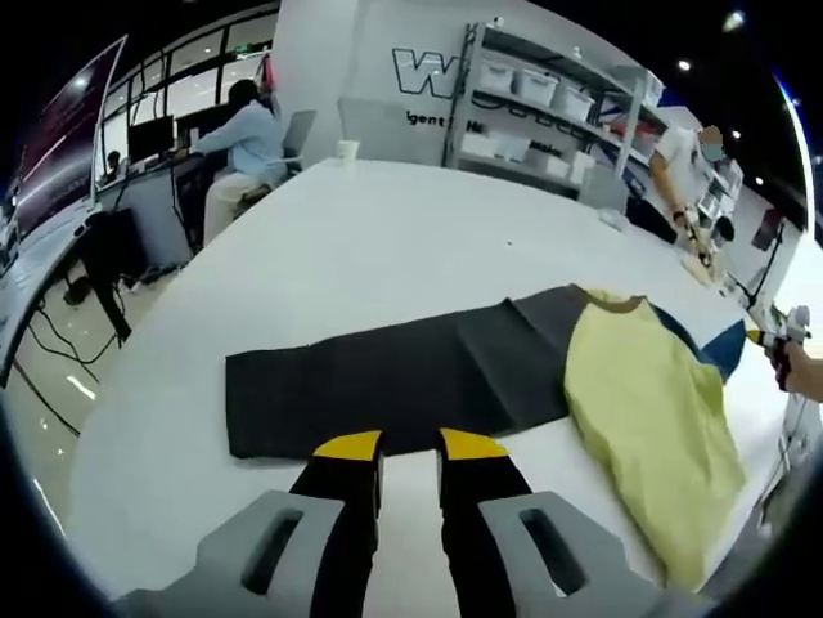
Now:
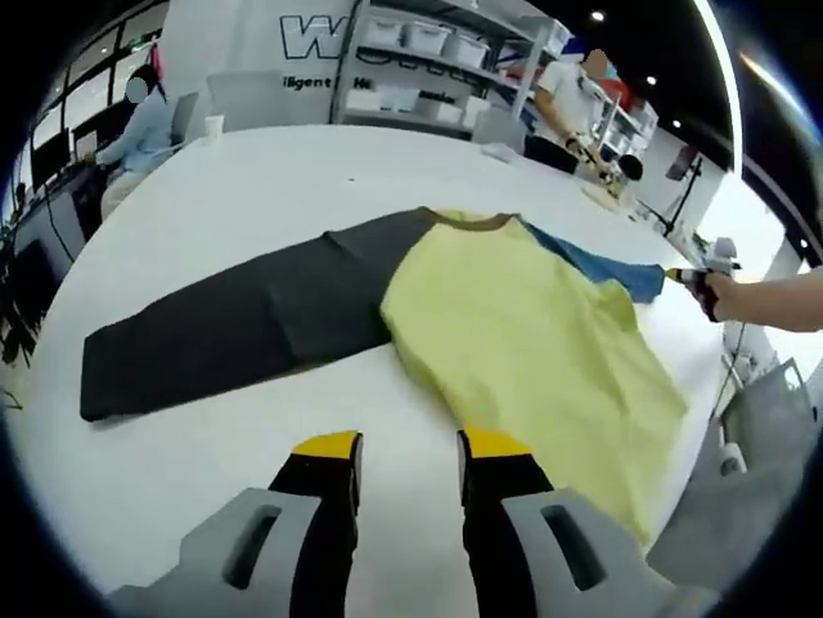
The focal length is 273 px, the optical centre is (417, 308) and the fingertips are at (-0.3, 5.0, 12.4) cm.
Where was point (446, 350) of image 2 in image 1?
[609, 426]
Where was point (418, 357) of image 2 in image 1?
[599, 433]
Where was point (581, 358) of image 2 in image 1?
[686, 436]
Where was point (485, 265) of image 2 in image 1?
[627, 348]
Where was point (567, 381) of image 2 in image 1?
[677, 454]
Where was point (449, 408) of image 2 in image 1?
[612, 476]
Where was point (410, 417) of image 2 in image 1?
[572, 479]
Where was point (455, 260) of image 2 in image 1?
[606, 341]
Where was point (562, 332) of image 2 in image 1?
[675, 412]
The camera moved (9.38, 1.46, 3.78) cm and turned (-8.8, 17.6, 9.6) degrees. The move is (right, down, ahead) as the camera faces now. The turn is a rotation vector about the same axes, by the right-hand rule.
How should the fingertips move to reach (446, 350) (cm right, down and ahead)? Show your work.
Same point in image 1: (609, 426)
Lens distortion: too large to triangulate
Estimated depth: about 19.5 cm
Right of the camera: about 2.2 cm
Down from the camera: about 3.1 cm
From the fingertips = (right, down, depth) - fingertips = (2.2, 3.1, 19.5) - (-0.3, 5.0, 12.4) = (2.5, -1.9, 7.1) cm
Would closing now pinch that exact spot? no
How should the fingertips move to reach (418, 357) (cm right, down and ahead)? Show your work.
Same point in image 1: (599, 433)
Lens distortion: too large to triangulate
Estimated depth: about 18.1 cm
Right of the camera = (x - centre x) * depth / focal length = (418 - 417) * 18.1 / 273 = 0.1 cm
Down from the camera = (y - centre y) * depth / focal length = (357 - 308) * 18.1 / 273 = 3.2 cm
From the fingertips = (right, down, depth) - fingertips = (0.1, 3.2, 18.1) - (-0.3, 5.0, 12.4) = (0.4, -1.8, 5.7) cm
Would closing now pinch that exact spot? no
